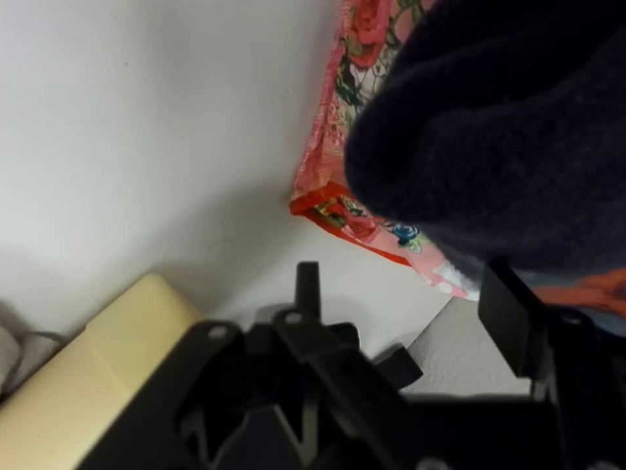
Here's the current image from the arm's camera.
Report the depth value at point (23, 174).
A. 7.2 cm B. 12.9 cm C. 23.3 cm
C
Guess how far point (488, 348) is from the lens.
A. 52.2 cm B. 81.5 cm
A
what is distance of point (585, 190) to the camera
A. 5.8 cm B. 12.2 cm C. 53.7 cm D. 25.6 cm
B
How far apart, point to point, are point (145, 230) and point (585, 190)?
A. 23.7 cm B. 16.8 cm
A
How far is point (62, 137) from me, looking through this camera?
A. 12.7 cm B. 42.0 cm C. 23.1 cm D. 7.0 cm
C
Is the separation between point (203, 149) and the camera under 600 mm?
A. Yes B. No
A
